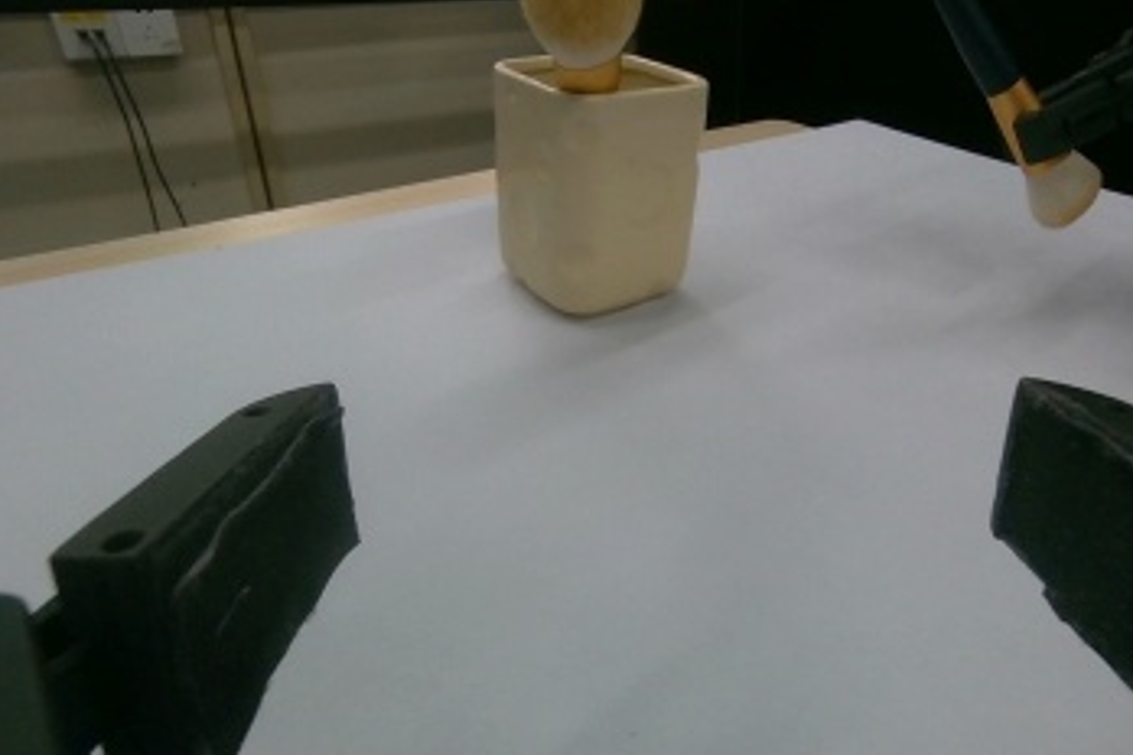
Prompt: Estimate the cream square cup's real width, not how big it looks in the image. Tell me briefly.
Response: Somewhere near 3.7 in.

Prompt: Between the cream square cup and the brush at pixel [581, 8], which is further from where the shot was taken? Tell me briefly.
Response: The cream square cup.

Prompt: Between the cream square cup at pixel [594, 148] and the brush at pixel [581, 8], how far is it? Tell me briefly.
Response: Best guess: 2.5 in.

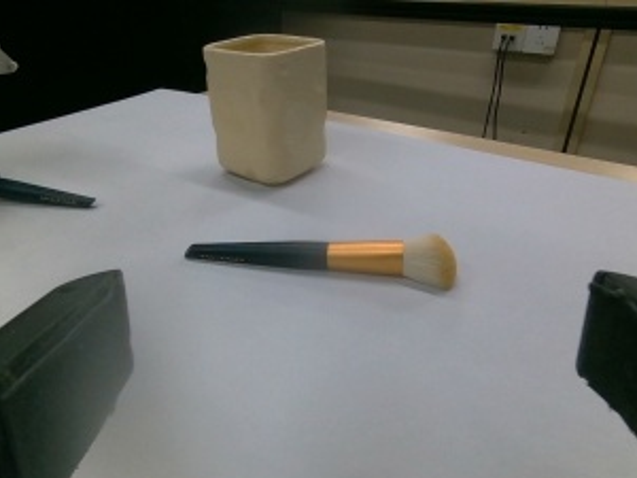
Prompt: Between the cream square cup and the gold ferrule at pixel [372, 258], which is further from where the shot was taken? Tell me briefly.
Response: The cream square cup.

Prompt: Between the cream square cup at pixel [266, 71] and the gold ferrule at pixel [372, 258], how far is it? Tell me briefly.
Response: Best guess: 6.6 in.

